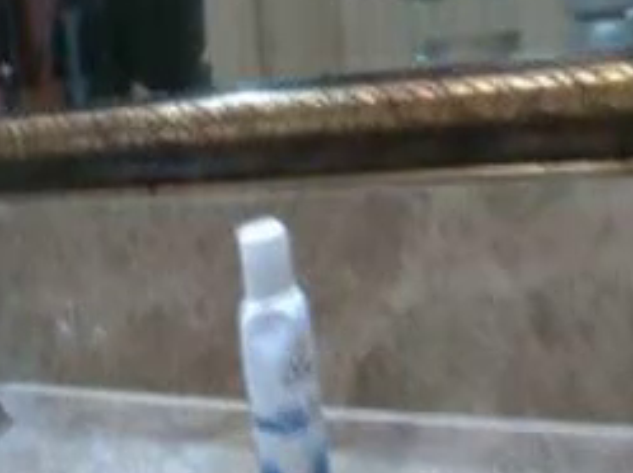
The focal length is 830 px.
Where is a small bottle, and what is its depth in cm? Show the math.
Pixel: (275, 319)
Endpoints: (248, 386), (316, 376)
Size in pixels = √((316 - 248)² + (386 - 376)²) = 69 px
Real size ≈ 3.7 cm
Depth = focal length · real size / size in pixels = 830 · 3.7 / 69 = 44.5 cm
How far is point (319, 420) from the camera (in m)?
0.459
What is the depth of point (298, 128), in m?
0.549
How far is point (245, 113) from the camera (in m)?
0.562
